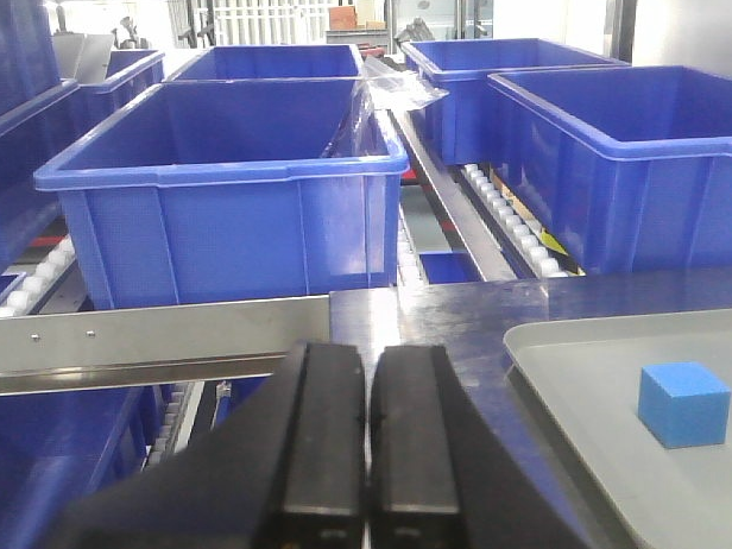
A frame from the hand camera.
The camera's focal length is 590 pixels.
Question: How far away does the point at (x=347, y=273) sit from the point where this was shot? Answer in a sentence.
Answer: The point at (x=347, y=273) appears at a camera distance of 61.7 cm.

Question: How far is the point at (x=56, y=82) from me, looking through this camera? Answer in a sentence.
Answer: The camera sees the point at (x=56, y=82) at a depth of 88.5 cm.

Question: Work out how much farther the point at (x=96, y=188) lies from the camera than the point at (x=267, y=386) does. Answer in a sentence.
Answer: Measured from the camera, the point at (x=96, y=188) sits behind the point at (x=267, y=386) by 43.8 cm.

